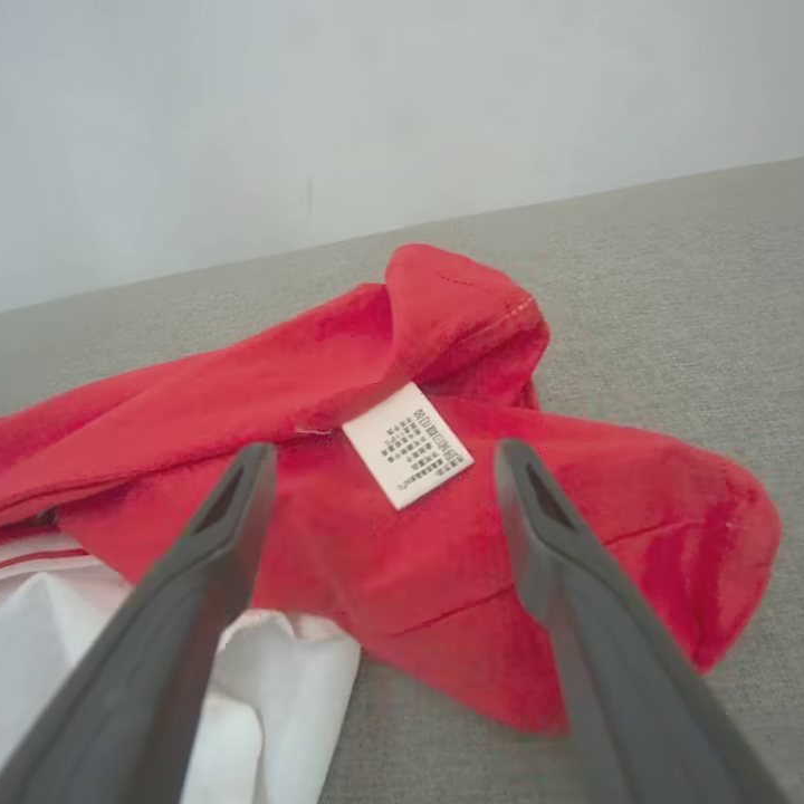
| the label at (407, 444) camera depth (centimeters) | 16.6 |
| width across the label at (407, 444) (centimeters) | 2.7 |
